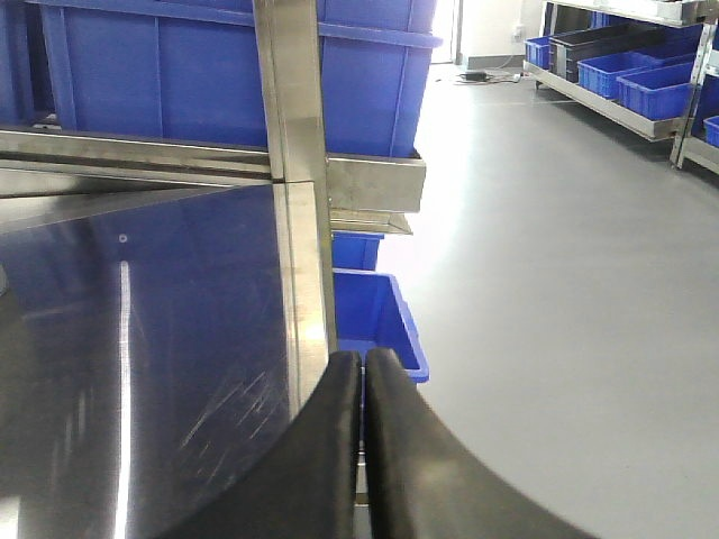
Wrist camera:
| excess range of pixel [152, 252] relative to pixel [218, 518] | 17.2 inches. |
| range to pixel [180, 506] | 10.4 inches. |
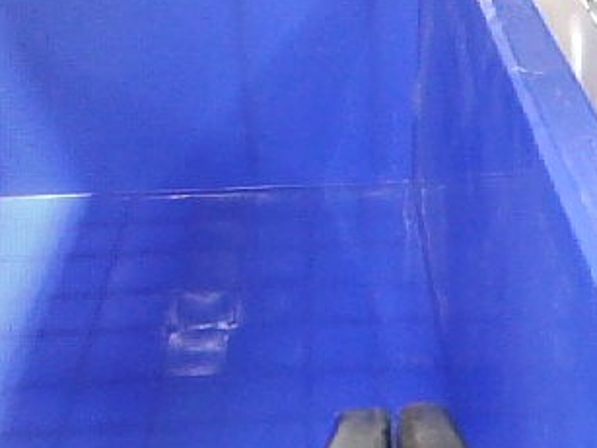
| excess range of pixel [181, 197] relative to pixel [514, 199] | 11.1 inches. |
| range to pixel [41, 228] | 20.9 inches. |
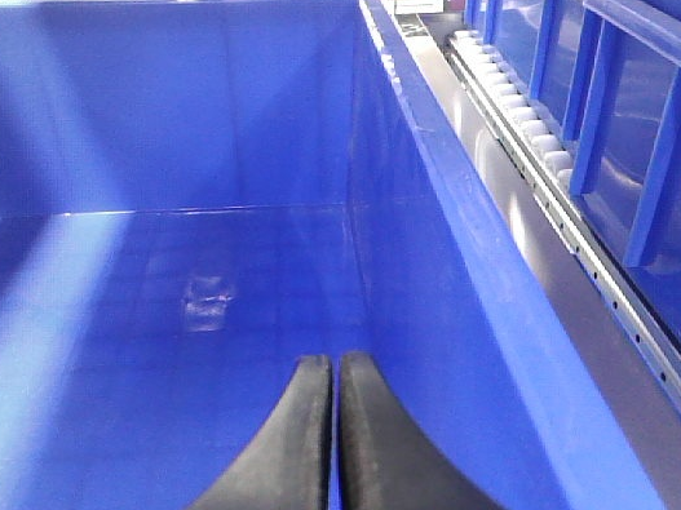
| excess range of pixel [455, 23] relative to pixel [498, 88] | 7.7 inches. |
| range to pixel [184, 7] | 17.8 inches. |
